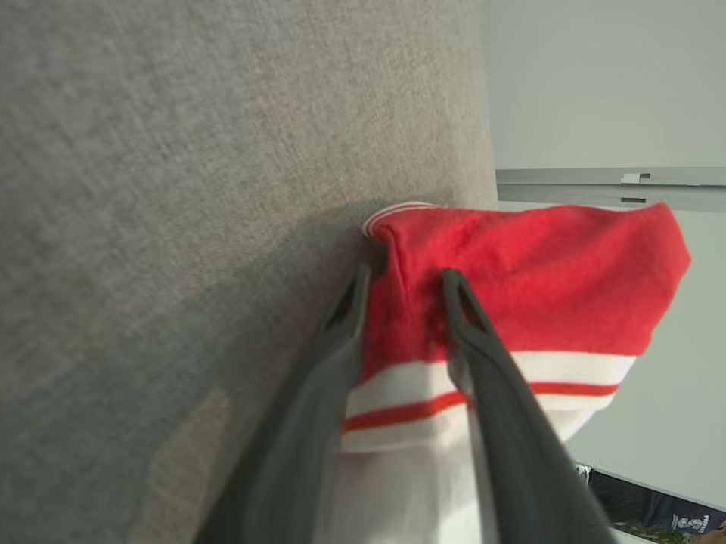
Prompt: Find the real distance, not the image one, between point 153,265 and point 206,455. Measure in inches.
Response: It's about 2.1 inches.

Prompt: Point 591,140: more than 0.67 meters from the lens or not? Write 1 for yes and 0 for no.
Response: 0

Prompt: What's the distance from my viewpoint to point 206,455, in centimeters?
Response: The camera is 10.0 centimeters from point 206,455.

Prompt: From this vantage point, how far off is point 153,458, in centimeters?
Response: I'd say 8.8 centimeters.

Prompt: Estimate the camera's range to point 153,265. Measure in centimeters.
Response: 8.0 centimeters, roughly.

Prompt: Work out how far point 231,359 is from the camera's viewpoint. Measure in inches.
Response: Close to 3.9 inches.

